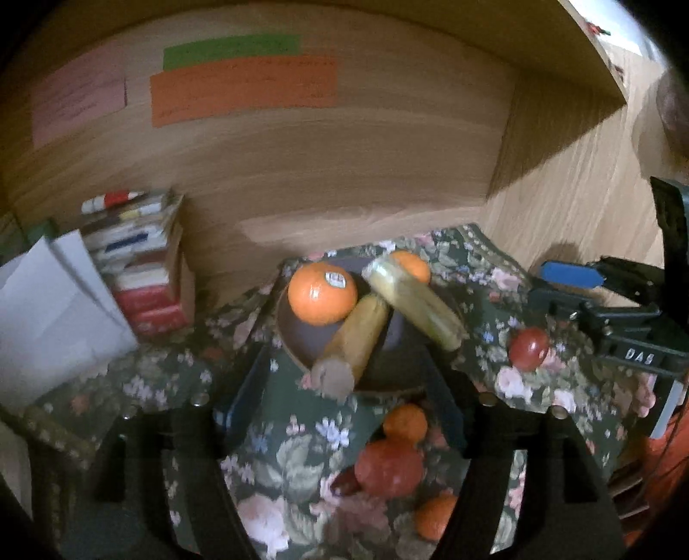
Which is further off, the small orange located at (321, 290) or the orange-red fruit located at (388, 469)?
the small orange
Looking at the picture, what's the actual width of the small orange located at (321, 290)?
63 millimetres
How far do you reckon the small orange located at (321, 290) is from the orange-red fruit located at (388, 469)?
155 millimetres
